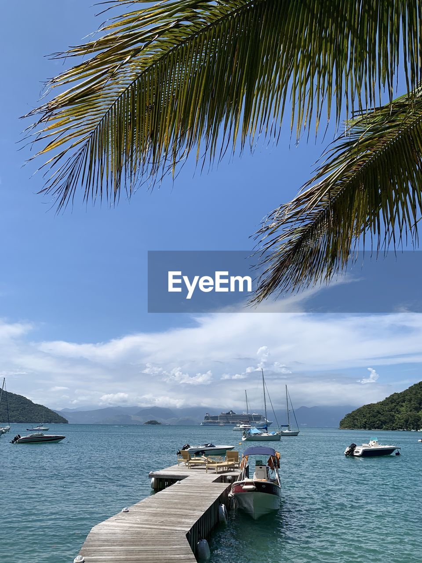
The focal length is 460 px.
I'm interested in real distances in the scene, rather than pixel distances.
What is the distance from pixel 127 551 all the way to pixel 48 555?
664 cm

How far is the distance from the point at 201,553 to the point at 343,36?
15577 millimetres

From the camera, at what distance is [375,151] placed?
2.62 meters

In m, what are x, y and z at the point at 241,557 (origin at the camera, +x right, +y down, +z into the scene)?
(1.03, 9.33, 15.39)

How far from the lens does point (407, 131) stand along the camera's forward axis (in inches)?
98.2

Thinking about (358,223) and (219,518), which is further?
(219,518)

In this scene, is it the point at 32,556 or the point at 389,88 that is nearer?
the point at 389,88

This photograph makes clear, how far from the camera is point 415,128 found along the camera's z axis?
8.05 ft

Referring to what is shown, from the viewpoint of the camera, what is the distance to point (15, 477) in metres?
36.6

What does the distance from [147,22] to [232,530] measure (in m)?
20.3

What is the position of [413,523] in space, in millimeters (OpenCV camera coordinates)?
(9695, 11590, 21828)

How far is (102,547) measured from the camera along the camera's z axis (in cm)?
1095

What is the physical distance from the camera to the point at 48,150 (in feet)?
4.93

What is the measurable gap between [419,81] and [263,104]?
1.97ft

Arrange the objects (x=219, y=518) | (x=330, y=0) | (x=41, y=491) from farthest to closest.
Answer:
1. (x=41, y=491)
2. (x=219, y=518)
3. (x=330, y=0)

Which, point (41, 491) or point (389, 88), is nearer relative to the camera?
point (389, 88)

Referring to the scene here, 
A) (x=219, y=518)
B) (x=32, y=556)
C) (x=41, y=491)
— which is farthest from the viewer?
(x=41, y=491)

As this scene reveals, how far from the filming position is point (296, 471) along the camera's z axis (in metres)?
41.3

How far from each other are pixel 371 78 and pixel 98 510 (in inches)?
986

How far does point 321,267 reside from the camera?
3.12m

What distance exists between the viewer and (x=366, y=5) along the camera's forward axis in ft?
4.99

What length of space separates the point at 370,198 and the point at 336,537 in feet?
63.6

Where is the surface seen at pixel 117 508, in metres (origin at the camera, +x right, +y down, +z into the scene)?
(-4.77, 11.56, 23.25)
